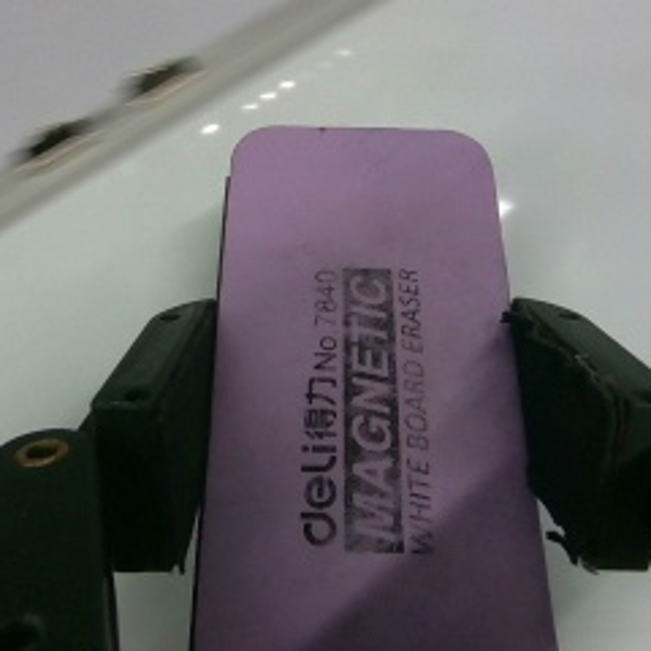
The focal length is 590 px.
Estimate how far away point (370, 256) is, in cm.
9.5
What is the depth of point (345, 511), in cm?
7.8
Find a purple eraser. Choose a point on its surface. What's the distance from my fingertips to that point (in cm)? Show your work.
Where the fingertips would meet: pixel (356, 365), depth ~ 11.4 cm
Purple eraser: pixel (372, 541), depth ~ 7.7 cm
Forward = object depth - fingertip depth = 7.7 - 11.4 = -3.7 cm
Right of the fingertips ~ -0.1 cm
Down from the fingertips ~ 2.1 cm
Distance = sqrt(forward**2 + right**2 + down**2) = sqrt((-3.7)**2 + (-0.1)**2 + 2.1**2) = 4.3 cm
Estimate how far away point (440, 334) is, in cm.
8.9
